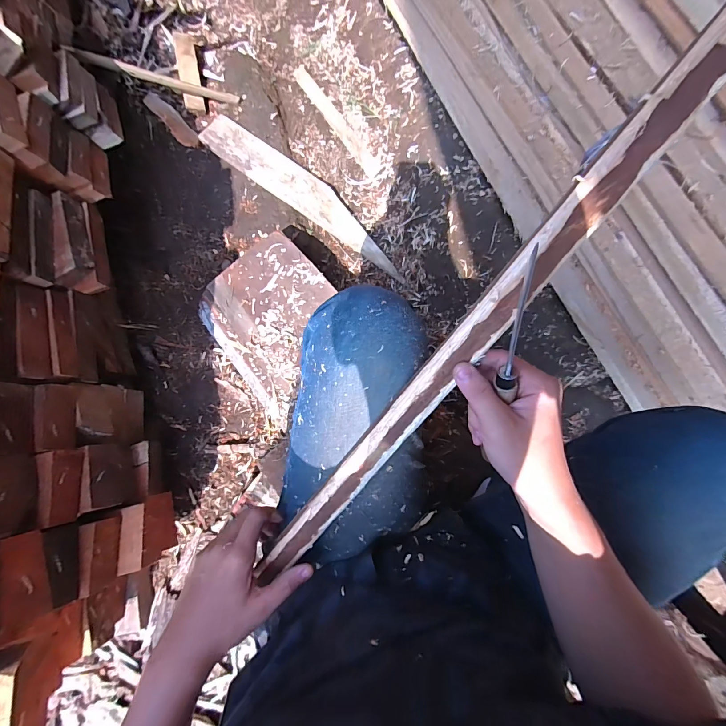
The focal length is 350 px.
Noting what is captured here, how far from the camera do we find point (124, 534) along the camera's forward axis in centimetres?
69.7

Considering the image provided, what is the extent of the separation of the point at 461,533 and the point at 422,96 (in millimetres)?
1105

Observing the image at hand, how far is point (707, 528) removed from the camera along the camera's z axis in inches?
13.27

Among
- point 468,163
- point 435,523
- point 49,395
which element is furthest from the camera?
point 468,163

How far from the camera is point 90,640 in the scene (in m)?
0.70

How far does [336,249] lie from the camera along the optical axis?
1.06 metres

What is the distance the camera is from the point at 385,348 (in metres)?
0.29

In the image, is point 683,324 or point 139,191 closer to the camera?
point 683,324

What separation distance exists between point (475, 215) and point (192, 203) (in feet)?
2.72

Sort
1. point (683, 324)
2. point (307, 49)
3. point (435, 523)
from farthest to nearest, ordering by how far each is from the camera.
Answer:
point (307, 49) > point (683, 324) > point (435, 523)

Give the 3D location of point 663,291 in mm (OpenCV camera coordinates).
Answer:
(508, -121, 586)

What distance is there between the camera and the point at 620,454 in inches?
15.07

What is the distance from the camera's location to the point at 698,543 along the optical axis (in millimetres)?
341

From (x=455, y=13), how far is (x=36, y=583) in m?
1.36

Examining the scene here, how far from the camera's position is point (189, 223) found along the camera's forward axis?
1.03m

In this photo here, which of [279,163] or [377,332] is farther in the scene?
[279,163]

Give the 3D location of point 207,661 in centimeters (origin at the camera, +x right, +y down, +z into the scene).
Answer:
(-13.4, 25.7, 29.8)

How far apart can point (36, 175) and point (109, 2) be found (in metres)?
0.86

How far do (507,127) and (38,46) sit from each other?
0.94 metres

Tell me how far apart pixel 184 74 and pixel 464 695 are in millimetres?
1507

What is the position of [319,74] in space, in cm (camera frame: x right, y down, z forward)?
(-14.4, -95.5, 114.8)

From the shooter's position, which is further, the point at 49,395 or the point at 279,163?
the point at 279,163

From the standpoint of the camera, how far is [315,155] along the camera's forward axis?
3.625 ft
